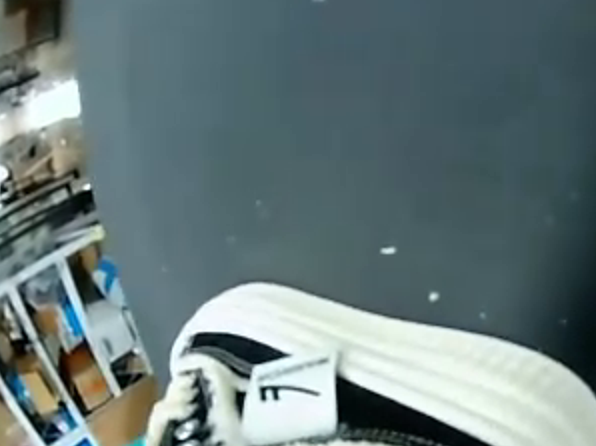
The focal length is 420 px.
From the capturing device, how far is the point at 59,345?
2.509 m

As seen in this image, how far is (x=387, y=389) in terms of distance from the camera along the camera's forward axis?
0.374 feet

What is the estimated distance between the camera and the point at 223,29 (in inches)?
7.36

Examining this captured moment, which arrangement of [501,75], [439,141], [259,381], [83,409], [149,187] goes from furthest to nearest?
1. [83,409]
2. [149,187]
3. [259,381]
4. [439,141]
5. [501,75]

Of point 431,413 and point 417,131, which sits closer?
point 431,413

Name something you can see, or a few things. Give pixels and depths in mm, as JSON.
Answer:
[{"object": "shoe", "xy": [419, 383], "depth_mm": 110}]

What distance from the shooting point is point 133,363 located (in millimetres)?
2741

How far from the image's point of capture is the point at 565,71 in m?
0.083

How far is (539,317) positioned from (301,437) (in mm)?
81

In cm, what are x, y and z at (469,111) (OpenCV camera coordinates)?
(4.4, -3.3, 10.8)

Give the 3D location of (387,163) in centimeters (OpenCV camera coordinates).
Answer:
(2.8, -2.0, 13.6)

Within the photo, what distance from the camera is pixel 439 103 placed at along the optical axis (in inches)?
4.50

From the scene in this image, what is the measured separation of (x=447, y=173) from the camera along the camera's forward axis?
119 mm

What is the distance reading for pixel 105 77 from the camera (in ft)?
1.147

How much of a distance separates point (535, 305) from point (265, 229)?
133 mm

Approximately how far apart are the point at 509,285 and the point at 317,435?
7.3 cm

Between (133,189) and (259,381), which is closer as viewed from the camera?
(259,381)

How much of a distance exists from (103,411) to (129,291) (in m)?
2.151
